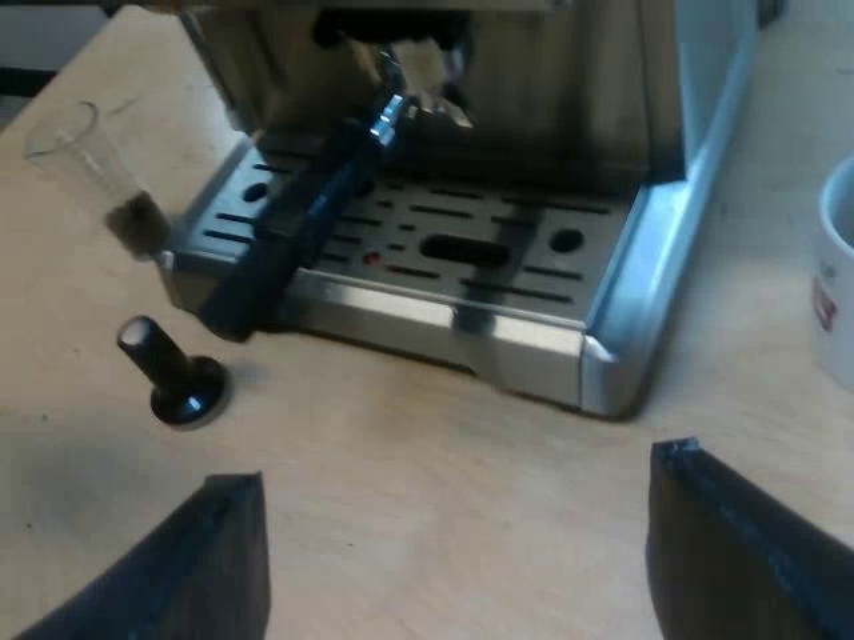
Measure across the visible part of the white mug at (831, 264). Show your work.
Physical size ≈ 10.3 cm
Opposite edges: (831, 172), (831, 375)
Size in the image = 375 - 172 = 203 px
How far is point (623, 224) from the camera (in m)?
0.442
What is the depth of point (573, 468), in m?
0.426
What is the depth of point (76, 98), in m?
0.802
